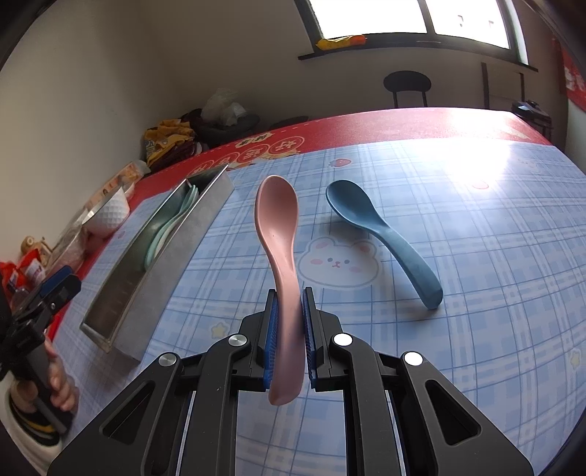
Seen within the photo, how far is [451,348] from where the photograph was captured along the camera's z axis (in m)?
0.098

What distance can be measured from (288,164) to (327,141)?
92mm

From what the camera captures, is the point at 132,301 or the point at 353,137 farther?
the point at 353,137

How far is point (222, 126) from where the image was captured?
0.971 m

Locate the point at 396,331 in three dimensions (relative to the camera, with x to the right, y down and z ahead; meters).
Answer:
(0.066, 0.054, 0.120)

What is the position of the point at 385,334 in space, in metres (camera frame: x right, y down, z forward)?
(0.059, 0.056, 0.122)

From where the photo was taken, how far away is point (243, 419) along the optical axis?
107mm

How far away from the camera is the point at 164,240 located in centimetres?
25.5

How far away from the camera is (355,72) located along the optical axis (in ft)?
2.838

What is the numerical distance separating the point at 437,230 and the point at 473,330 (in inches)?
3.57

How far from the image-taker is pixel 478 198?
16.5 centimetres

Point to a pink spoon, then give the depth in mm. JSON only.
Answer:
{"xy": [278, 227], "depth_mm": 141}

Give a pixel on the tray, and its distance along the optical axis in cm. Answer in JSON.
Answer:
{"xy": [161, 264], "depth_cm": 19.5}

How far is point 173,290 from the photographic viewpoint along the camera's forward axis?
0.688 ft

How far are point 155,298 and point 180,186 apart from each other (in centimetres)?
20.5

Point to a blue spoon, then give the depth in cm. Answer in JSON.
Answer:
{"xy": [381, 238], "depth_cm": 15.4}

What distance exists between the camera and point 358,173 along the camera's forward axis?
256 millimetres

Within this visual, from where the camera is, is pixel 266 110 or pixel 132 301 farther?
pixel 266 110

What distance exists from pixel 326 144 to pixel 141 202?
1.549 feet

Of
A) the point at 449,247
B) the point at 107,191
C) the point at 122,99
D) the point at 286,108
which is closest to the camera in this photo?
the point at 449,247
